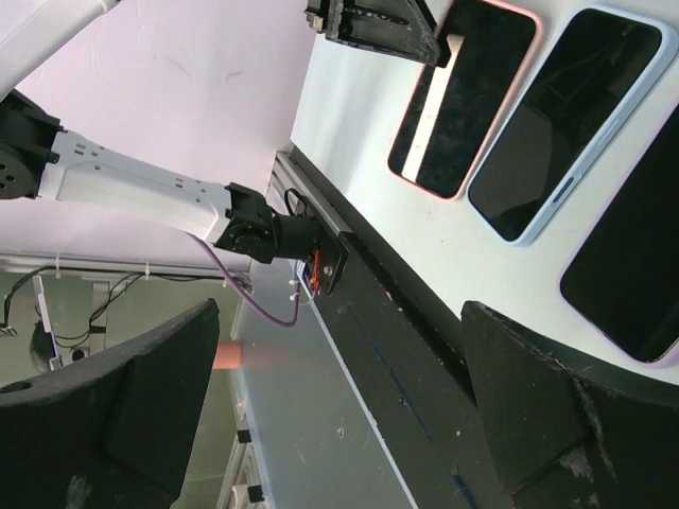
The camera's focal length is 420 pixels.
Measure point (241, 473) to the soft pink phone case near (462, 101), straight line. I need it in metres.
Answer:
~0.822 metres
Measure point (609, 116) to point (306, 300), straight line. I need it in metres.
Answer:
~0.483 metres
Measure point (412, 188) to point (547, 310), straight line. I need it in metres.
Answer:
~0.196 metres
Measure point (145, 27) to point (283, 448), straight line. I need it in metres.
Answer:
~0.720 metres
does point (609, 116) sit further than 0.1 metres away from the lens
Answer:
Yes
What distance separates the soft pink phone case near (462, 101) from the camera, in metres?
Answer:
~0.361 metres
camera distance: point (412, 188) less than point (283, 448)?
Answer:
Yes
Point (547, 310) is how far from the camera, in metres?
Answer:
~0.274 metres
